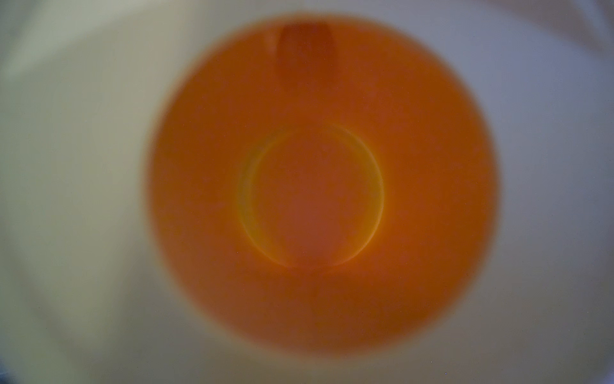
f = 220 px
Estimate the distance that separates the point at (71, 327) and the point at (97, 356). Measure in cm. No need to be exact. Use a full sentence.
The direct distance between the point at (71, 327) and the point at (97, 356) works out to 1cm.

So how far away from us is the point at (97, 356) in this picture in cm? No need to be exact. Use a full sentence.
Seen from the camera, the point at (97, 356) lies at a depth of 5cm.

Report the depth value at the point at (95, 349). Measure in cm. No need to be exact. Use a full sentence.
As far as I can tell, the point at (95, 349) is 5cm from the camera.

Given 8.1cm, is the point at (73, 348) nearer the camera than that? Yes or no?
Yes

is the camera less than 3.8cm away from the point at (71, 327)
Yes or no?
No

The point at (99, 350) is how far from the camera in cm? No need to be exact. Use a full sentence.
The distance between the camera and the point at (99, 350) comes out to 5cm.

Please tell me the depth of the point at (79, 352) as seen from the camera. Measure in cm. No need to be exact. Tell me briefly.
The point at (79, 352) appears at a camera distance of 5cm.

